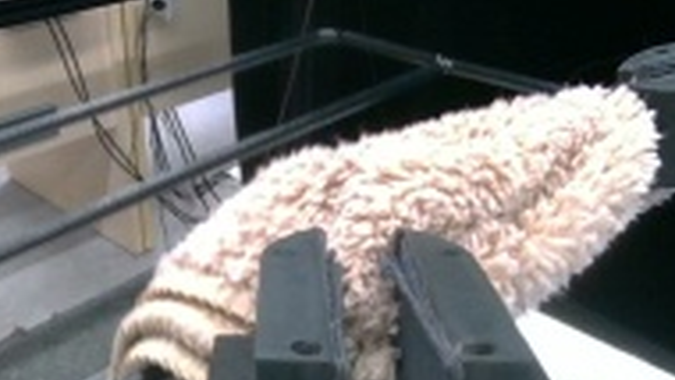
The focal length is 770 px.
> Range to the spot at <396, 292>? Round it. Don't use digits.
ten centimetres
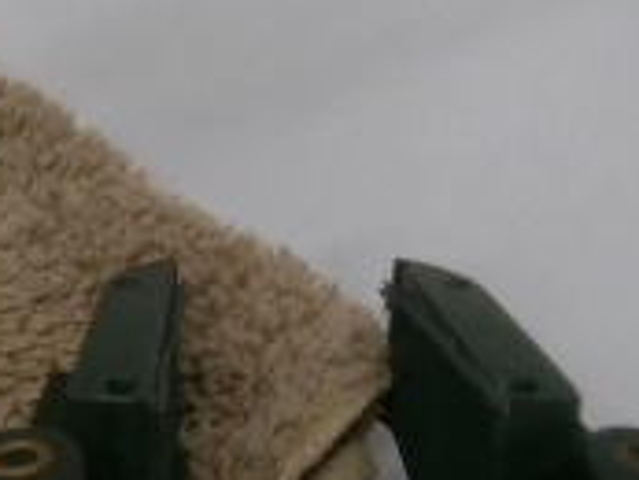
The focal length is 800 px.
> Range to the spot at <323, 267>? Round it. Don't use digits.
thirteen centimetres
